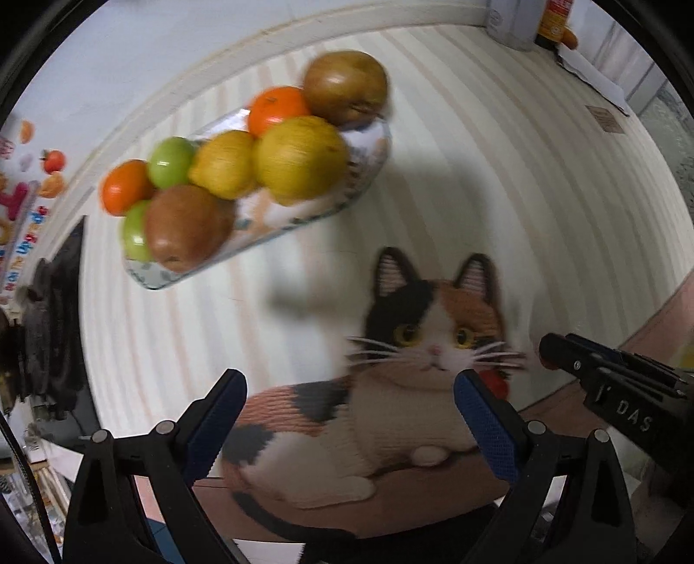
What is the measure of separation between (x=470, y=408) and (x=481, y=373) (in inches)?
3.38

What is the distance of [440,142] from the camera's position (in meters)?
0.196

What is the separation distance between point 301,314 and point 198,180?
13.1 cm

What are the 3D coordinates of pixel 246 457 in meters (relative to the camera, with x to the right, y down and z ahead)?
(-0.087, 0.138, 0.184)

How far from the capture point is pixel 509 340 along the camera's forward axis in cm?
16.8

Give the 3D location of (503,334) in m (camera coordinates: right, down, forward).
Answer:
(0.113, 0.029, 0.170)

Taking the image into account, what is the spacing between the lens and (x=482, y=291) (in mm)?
176

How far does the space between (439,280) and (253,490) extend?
0.236 metres

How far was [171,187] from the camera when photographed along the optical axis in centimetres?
15.2

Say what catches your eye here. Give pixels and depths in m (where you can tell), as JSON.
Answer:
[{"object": "cat mat", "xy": [433, 330], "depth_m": 0.178}, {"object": "red tomato", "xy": [495, 384]}, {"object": "grey container", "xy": [520, 26]}, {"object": "patterned plate", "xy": [151, 277], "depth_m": 0.195}, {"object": "black gas stove", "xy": [51, 303]}]

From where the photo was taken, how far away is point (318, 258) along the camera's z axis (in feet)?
0.646

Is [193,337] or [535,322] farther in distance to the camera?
[193,337]

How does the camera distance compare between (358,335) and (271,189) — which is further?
(358,335)

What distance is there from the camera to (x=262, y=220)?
0.198 m

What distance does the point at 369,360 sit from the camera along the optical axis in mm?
182

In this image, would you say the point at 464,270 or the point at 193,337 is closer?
the point at 464,270

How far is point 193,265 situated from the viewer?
0.551ft

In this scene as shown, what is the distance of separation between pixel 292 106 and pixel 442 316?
0.194 meters
